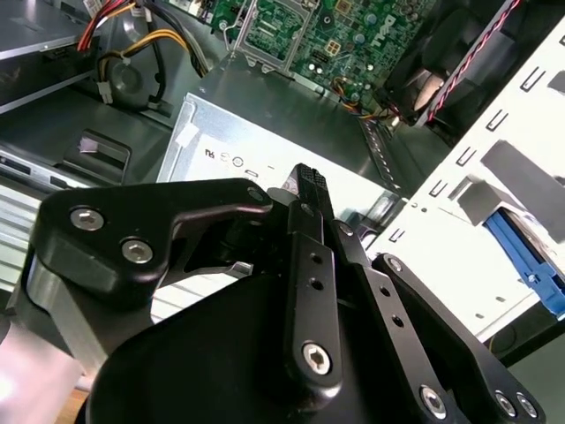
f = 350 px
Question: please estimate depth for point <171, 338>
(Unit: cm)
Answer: 6.4 cm

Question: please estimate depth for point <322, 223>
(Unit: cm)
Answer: 12.1 cm

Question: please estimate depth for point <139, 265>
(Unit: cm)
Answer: 6.9 cm

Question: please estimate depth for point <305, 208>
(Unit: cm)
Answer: 12.5 cm

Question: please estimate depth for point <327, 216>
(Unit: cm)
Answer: 13.0 cm

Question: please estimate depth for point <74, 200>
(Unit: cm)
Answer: 7.6 cm

